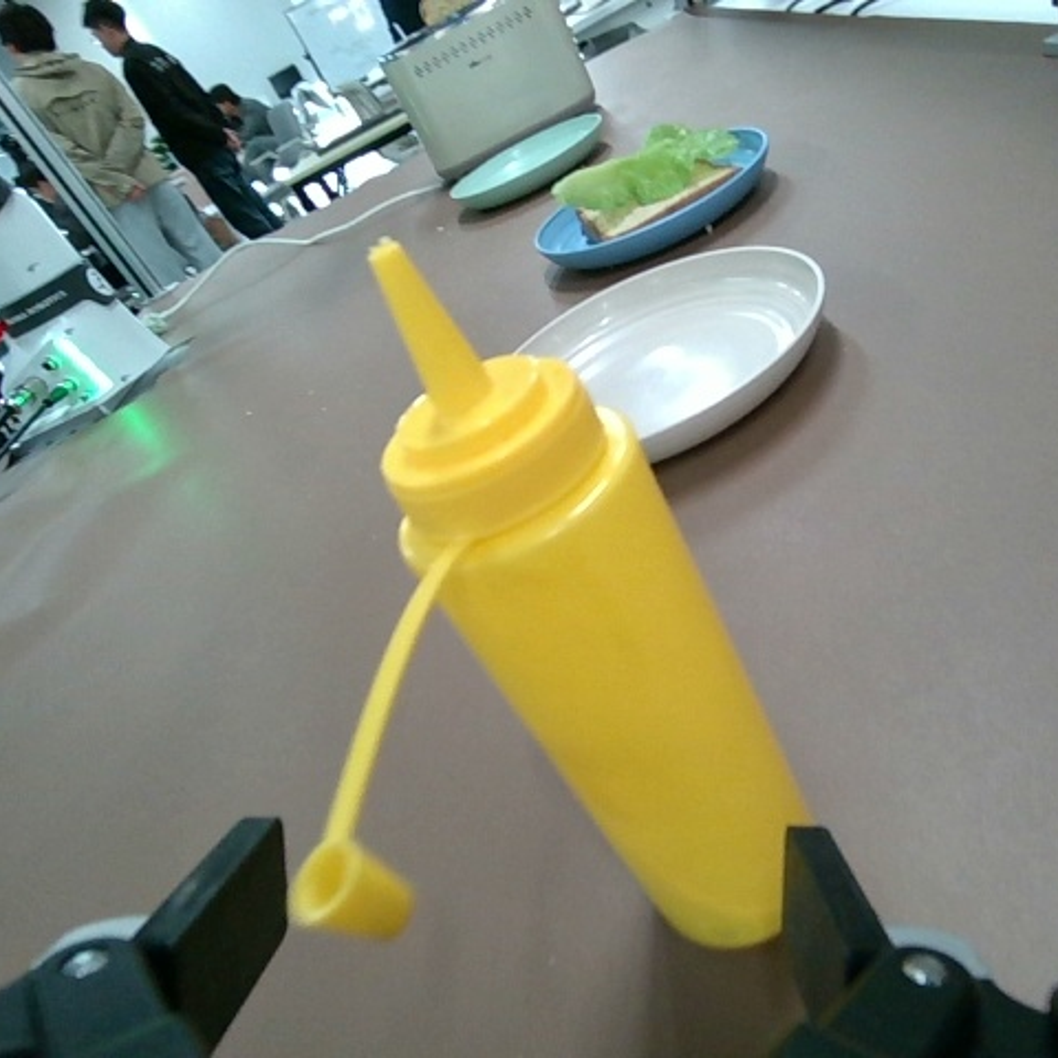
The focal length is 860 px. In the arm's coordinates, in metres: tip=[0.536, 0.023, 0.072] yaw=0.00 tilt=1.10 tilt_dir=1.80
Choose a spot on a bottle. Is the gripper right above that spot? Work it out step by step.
Bottle: pixel (594, 660)
Going straight down, the gripper lands at: (686, 1008)
Error right in the image ≈ 0.026 m (as if seen from straight overhead; perspective puts the point's pixel left of the landing spot)
Error up in the image ≈ 0.010 m
Image right, in the arm's axes = (cos(yaw), sin(yaw)) = (cos(0.00), sin(0.00)) = (1.000, 0.000)
Image up, in the arm's axes = (-sin(yaw), cos(yaw)) = (0.000, 1.000)
Move = error right × image right + error up × image up = 0.026 × (1.000, 0.000) + 0.010 × (0.000, 1.000) = (0.026, 0.010) m
New position = tip + move = (0.536, 0.023) + (0.026, 0.010) = (0.562, 0.033) m
Distance to move = √(0.026² + 0.010²) = 0.028 m
Lined up (within 0.02 m)? 0.028 ≥ 0.02, so no
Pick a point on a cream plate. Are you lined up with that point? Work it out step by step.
Cream plate: pixel (671, 349)
Going straight down, the gripper lands at: (686, 1008)
Error right in the image ≈ 0.029 m
Error up in the image ≈ 0.346 m
Image right, in the arm's axes = (cos(yaw), sin(yaw)) = (cos(0.00), sin(0.00)) = (1.000, 0.000)
Image up, in the arm's axes = (-sin(yaw), cos(yaw)) = (0.000, 1.000)
Move = error right × image right + error up × image up = 0.029 × (1.000, 0.000) + 0.346 × (0.000, 1.000) = (0.029, 0.346) m
New position = tip + move = (0.536, 0.023) + (0.029, 0.346) = (0.565, 0.369) m
Distance to move = √(0.029² + 0.346²) = 0.347 m
Lined up (within 0.02 m)? 0.347 ≥ 0.02, so no
